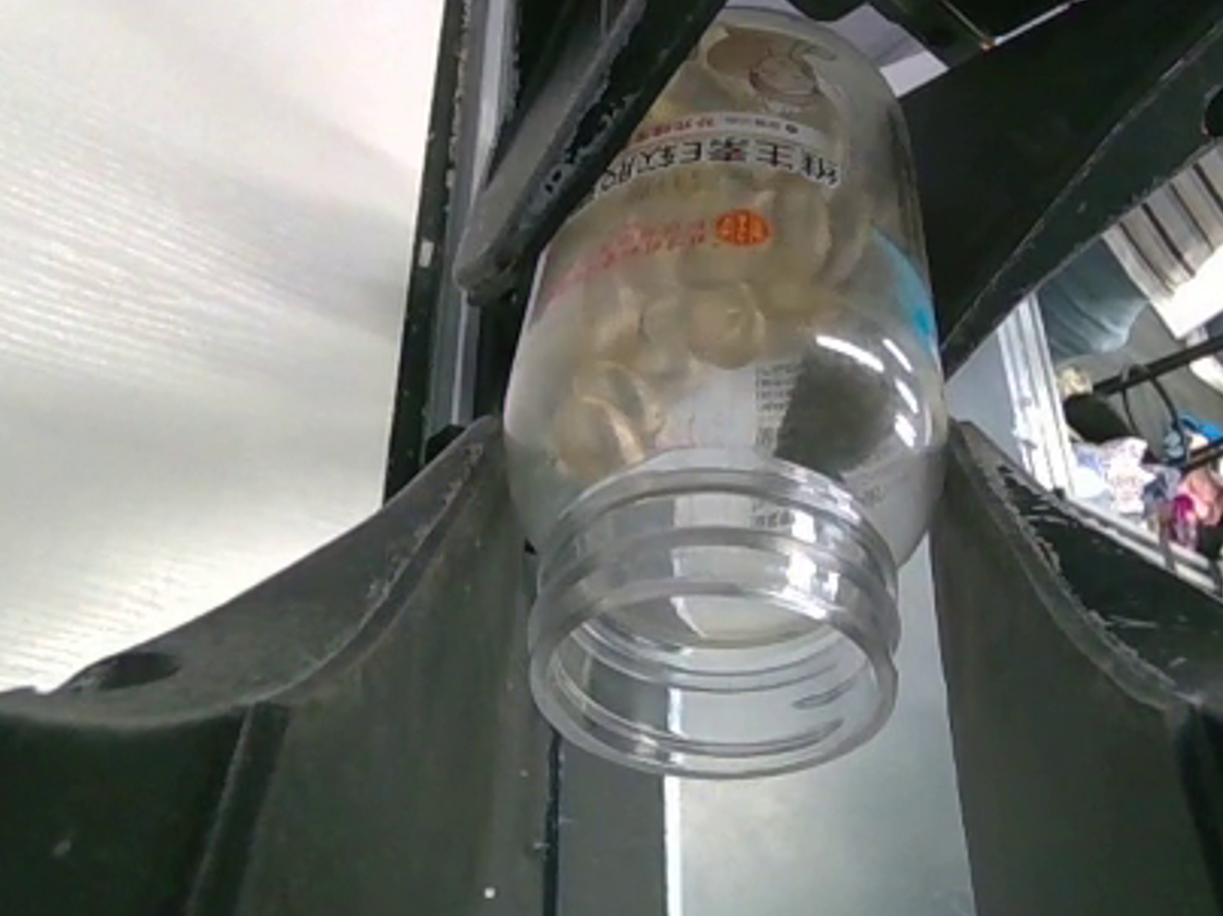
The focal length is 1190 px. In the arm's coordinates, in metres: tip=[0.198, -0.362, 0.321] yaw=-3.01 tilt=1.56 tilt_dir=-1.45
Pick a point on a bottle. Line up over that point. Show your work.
Bottle: pixel (723, 404)
Going straight down, the gripper lands at: (736, 441)
Error right in the image: about -0.021 m
Error up in the image: about -0.013 m (as if seen from straight overhead; perspective puts the point's pixel above the landing spot)
Image right, in the arm's axes = (cos(yaw), sin(yaw)) = (cos(-3.01), sin(-3.01)) = (-0.991, -0.131)
Image up, in the arm's axes = (-sin(yaw), cos(yaw)) = (0.131, -0.991)
Move = error right * image right + error up * image up = -0.021 * (-0.991, -0.131) + (-0.013) * (0.131, -0.991) = (0.019, 0.016) m
Goal = tip + move = (0.198, -0.362) + (0.019, 0.016) = (0.217, -0.346) m
Distance to move = sqrt(0.019^2 + 0.016^2) = 0.025 m
Lined up before moving (within 0.02 m)? 0.025 >= 0.02, so no
